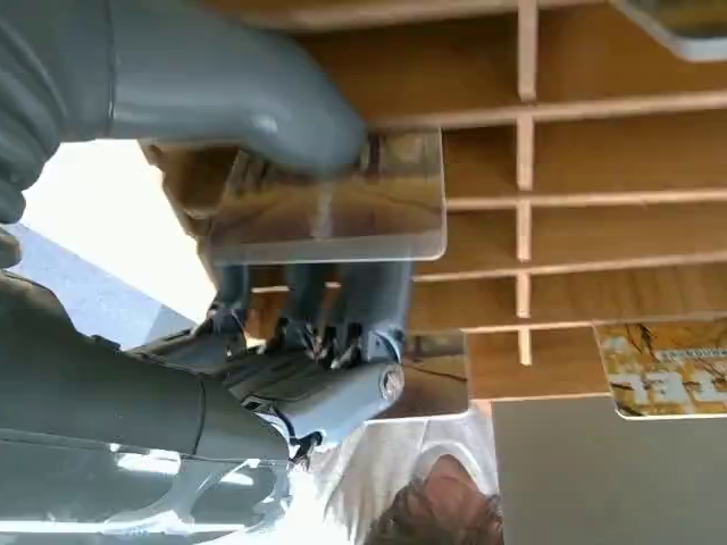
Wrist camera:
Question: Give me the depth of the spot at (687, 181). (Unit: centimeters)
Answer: Roughly 12.5 cm from the viewpoint.

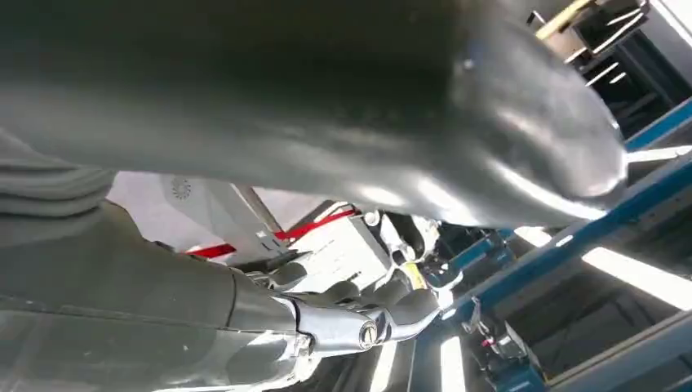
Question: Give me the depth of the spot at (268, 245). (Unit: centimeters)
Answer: Roughly 142.2 cm from the viewpoint.

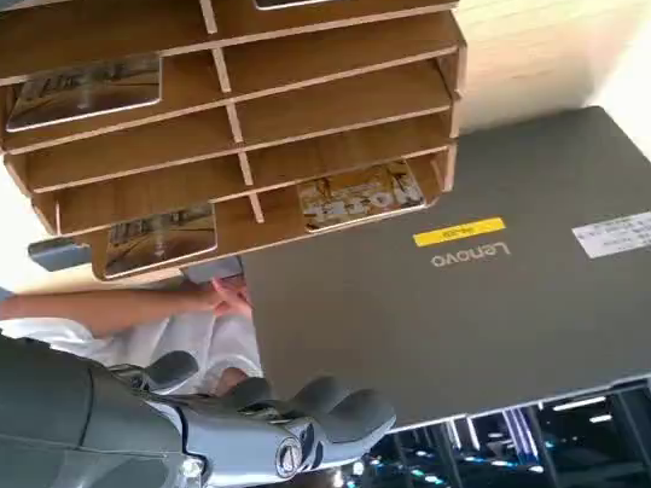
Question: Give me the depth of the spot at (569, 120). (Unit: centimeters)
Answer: Roughly 50.1 cm from the viewpoint.

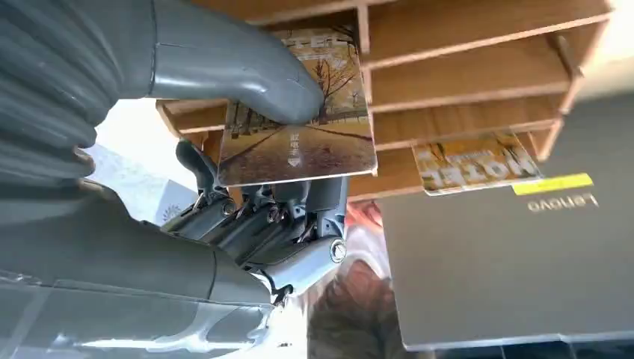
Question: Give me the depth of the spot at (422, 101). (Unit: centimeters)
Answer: Roughly 17.2 cm from the viewpoint.

